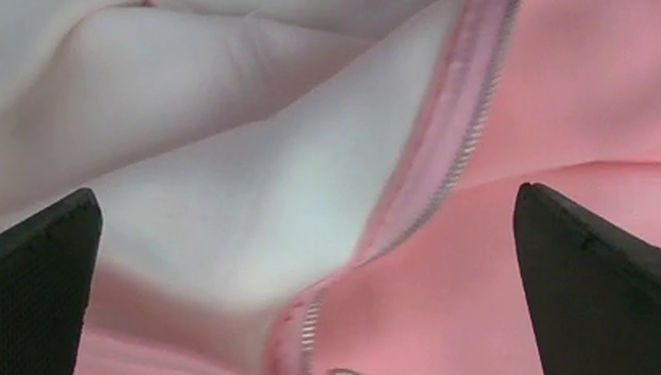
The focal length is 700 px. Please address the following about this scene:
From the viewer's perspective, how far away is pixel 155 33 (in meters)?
0.28

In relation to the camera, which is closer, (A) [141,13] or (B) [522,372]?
(A) [141,13]

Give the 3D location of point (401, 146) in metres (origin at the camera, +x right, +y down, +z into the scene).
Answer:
(0.024, -0.015, 0.242)

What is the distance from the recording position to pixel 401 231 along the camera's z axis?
25.3cm

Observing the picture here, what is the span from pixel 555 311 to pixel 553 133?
0.618ft

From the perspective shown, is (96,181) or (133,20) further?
(133,20)

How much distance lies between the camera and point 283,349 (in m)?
0.29

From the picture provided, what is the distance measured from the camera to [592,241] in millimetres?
112

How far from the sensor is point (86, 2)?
279 mm

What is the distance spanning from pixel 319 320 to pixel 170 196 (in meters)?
0.10

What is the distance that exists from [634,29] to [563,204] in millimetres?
212

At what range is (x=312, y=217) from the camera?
0.813 feet

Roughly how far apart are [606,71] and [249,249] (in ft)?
0.57

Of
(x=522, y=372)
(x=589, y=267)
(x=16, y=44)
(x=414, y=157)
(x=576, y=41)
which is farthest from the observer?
(x=522, y=372)

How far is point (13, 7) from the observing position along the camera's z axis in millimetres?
275

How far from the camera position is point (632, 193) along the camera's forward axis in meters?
0.33

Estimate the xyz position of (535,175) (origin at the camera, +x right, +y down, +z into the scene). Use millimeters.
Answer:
(92, -6, 318)

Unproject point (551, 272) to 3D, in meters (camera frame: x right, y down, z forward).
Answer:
(0.040, 0.015, 0.129)

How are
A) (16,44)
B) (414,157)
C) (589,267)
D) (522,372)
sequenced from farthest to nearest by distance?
(522,372)
(16,44)
(414,157)
(589,267)

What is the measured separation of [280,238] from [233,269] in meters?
0.02

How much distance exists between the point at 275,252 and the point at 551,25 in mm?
157

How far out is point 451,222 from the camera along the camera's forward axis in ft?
1.04

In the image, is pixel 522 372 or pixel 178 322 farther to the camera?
pixel 522 372
